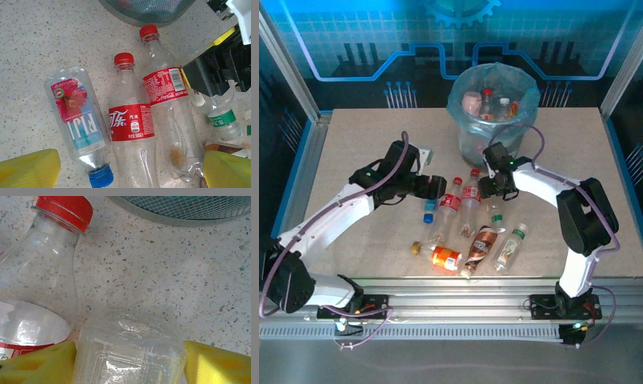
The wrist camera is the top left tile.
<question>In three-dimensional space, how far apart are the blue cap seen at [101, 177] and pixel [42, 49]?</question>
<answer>213 millimetres</answer>
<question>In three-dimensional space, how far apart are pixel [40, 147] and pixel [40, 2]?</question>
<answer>236 millimetres</answer>
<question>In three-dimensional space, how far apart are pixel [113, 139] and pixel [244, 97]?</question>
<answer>289 millimetres</answer>
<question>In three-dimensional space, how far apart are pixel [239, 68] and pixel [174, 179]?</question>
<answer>196 millimetres</answer>
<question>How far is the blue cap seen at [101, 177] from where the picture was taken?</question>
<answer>217 millimetres</answer>
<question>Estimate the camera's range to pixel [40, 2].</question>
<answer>292 millimetres</answer>
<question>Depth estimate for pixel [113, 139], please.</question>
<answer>234 millimetres</answer>
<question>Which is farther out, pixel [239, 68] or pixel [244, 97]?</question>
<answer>Pixel [244, 97]</answer>
